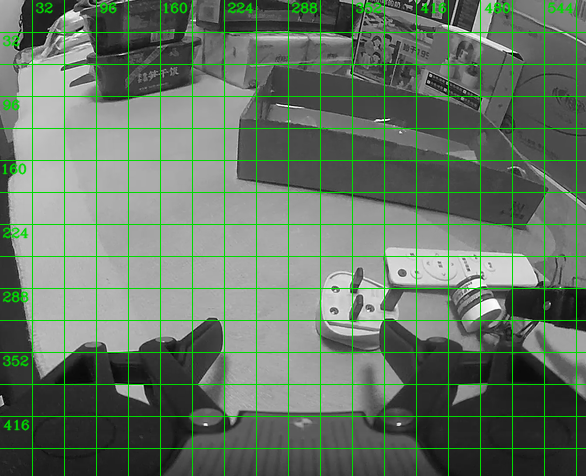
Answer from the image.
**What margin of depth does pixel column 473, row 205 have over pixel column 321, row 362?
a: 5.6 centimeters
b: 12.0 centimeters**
b: 12.0 centimeters

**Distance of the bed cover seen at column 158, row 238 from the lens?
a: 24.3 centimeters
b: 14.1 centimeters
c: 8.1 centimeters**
a: 24.3 centimeters

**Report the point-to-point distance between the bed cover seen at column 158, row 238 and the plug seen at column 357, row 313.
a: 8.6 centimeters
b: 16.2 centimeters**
b: 16.2 centimeters

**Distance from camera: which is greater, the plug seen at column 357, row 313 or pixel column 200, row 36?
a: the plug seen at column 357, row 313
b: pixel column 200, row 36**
b: pixel column 200, row 36

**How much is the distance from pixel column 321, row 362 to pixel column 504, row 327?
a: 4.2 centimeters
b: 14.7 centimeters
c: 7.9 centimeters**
b: 14.7 centimeters

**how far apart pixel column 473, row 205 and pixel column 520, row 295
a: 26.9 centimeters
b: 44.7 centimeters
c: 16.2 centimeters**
c: 16.2 centimeters

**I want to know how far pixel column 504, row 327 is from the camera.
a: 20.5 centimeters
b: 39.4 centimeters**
a: 20.5 centimeters

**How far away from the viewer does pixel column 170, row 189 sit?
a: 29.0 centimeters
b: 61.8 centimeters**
a: 29.0 centimeters

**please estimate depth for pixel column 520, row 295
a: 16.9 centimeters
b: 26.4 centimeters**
a: 16.9 centimeters

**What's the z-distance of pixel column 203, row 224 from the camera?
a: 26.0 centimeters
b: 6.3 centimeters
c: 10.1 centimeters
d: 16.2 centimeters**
a: 26.0 centimeters

